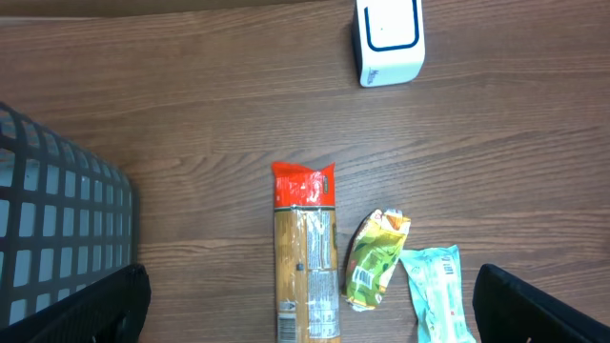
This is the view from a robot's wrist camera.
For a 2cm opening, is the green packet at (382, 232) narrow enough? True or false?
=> false
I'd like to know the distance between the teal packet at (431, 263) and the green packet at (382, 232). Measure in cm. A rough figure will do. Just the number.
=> 8
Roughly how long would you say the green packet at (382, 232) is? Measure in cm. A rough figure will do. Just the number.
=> 13
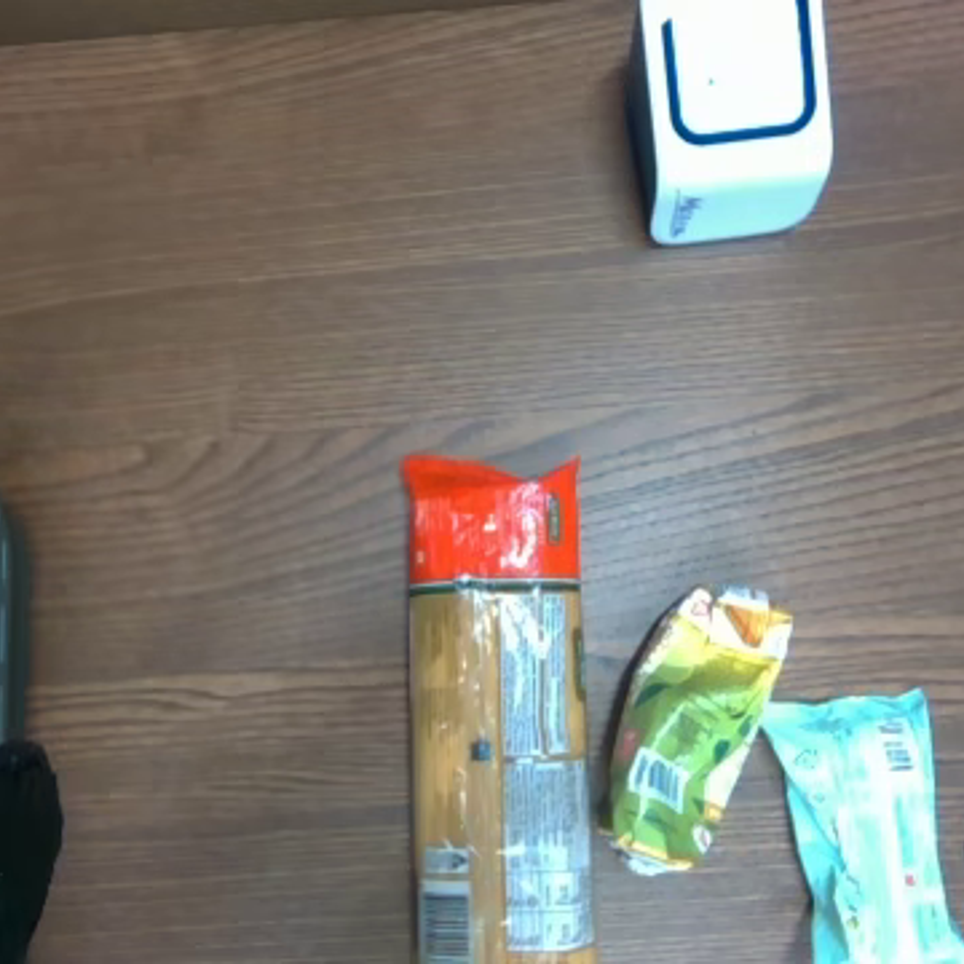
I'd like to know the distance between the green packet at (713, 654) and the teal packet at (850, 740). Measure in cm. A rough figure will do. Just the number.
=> 8
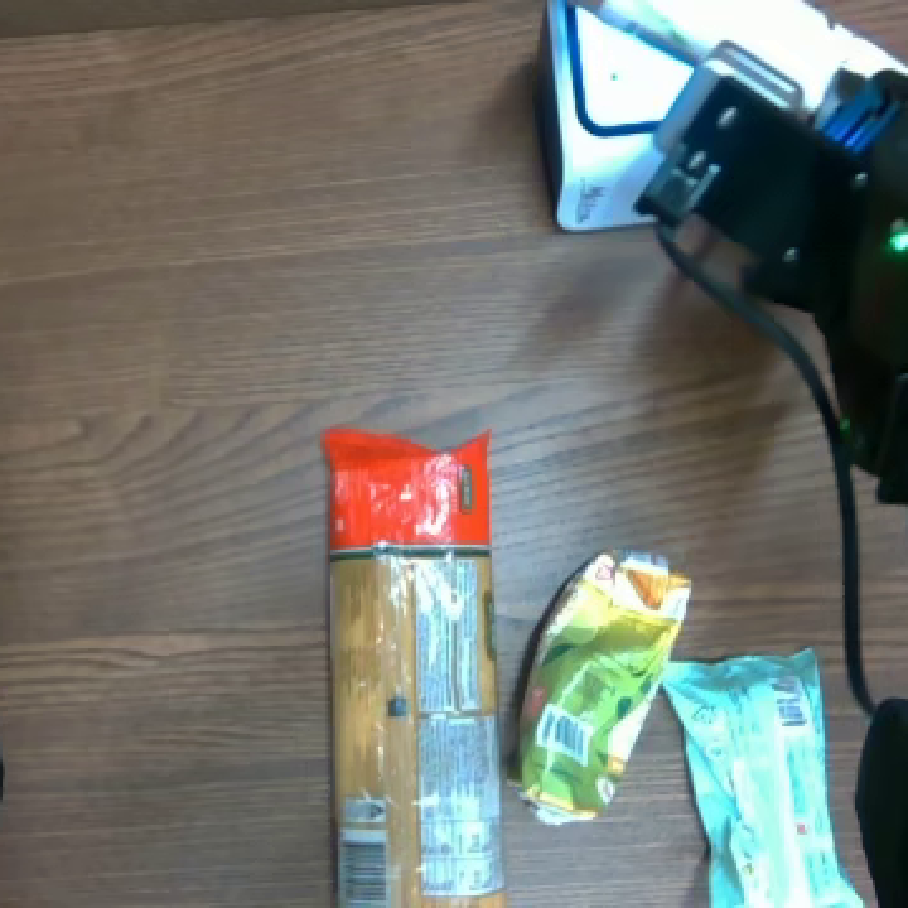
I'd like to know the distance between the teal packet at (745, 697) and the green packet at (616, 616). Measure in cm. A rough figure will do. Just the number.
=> 8
